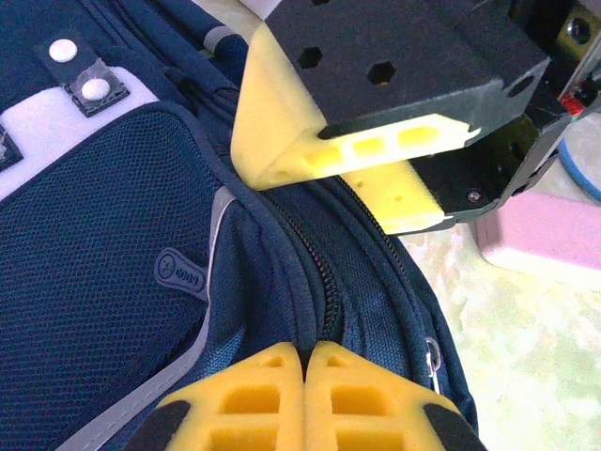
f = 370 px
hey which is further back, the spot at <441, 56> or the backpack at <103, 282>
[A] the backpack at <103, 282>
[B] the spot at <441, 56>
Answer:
A
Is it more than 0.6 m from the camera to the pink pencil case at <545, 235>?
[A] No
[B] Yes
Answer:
A
